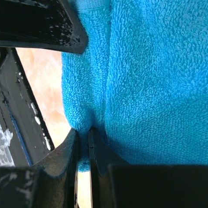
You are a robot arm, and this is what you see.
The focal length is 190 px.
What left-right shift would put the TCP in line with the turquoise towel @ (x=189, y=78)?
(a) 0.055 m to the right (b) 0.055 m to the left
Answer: a
